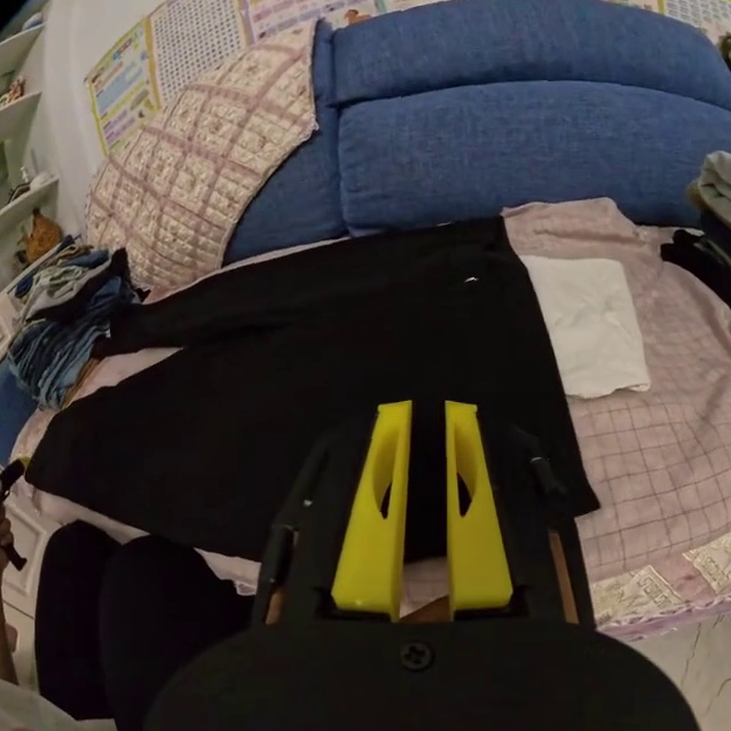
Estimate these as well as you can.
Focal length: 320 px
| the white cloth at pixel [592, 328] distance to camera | 15.9 inches |
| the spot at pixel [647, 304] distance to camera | 17.5 inches |
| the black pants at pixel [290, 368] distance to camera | 20.8 inches |
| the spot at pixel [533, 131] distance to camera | 27.3 inches |
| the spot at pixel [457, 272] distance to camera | 21.8 inches |
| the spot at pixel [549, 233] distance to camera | 28.4 inches |
